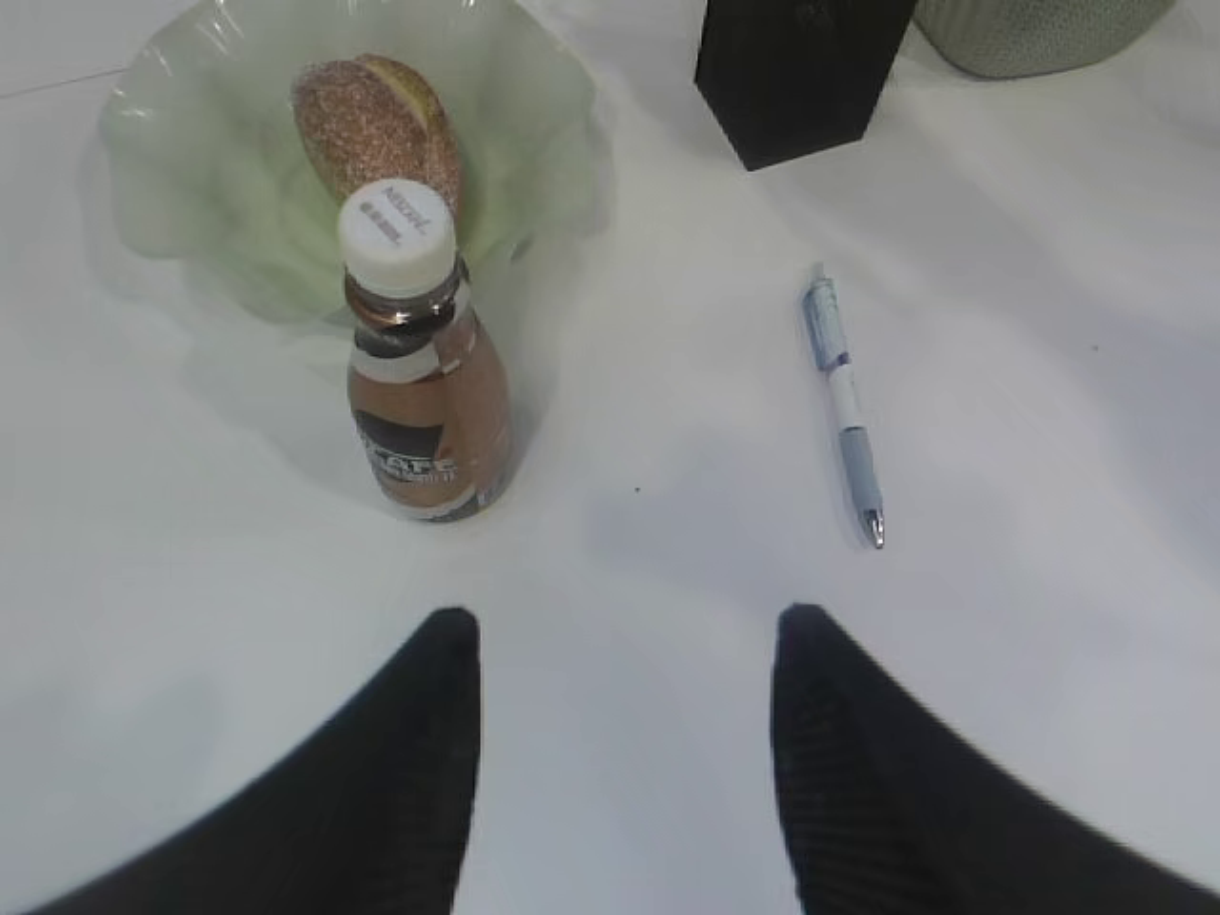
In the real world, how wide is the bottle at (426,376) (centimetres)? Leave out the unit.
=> 4.8
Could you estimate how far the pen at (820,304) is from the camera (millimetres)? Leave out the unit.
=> 451
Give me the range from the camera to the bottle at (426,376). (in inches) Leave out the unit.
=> 12.0
